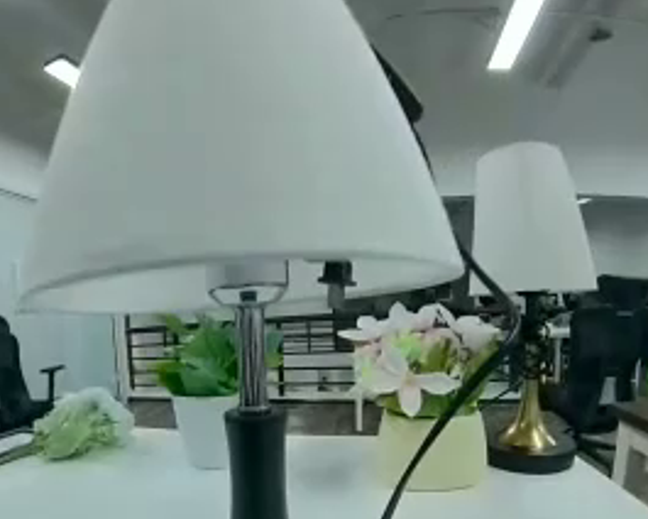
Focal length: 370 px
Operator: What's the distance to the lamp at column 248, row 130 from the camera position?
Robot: Its depth is about 11.5 centimeters.
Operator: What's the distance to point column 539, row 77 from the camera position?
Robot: Its depth is about 352.7 centimeters.
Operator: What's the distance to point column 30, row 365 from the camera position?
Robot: Its depth is about 251.2 centimeters.
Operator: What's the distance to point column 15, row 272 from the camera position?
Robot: Its depth is about 259.9 centimeters.
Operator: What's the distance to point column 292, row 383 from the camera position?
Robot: Its depth is about 385.4 centimeters.
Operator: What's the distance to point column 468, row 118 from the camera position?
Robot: Its depth is about 362.5 centimeters.
